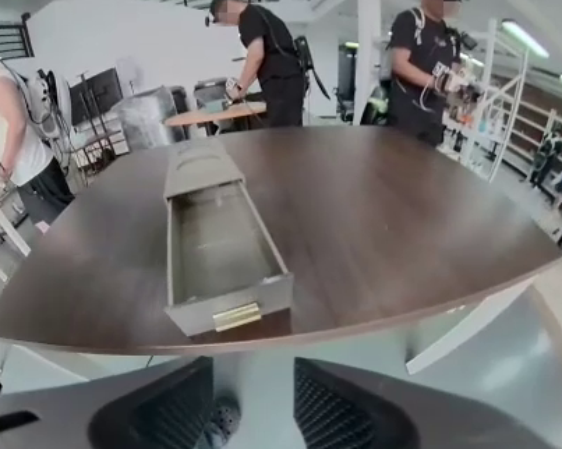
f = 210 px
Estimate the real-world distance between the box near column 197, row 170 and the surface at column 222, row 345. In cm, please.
roughly 26.8 centimetres
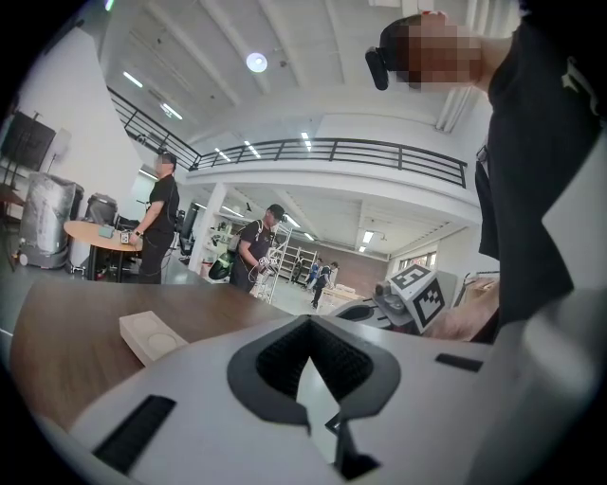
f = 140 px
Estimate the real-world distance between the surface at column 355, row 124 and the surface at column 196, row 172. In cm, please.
roughly 457.5 centimetres
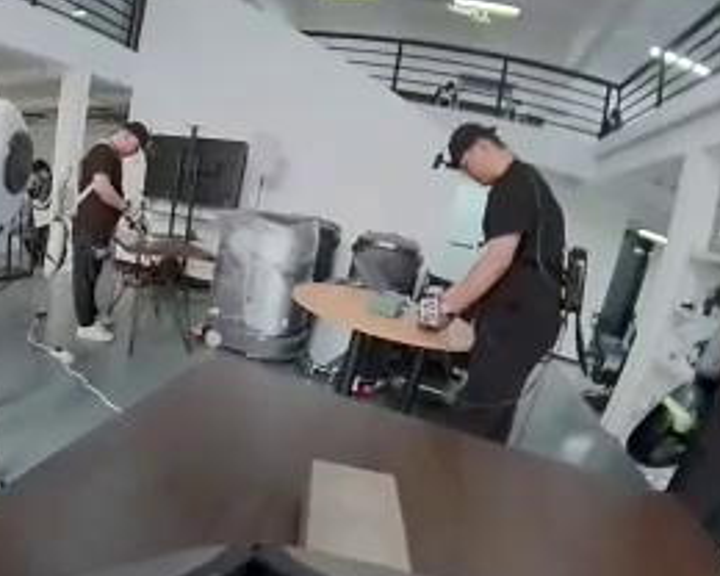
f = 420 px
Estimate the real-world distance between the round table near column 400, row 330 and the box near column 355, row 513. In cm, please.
roughly 135.0 centimetres
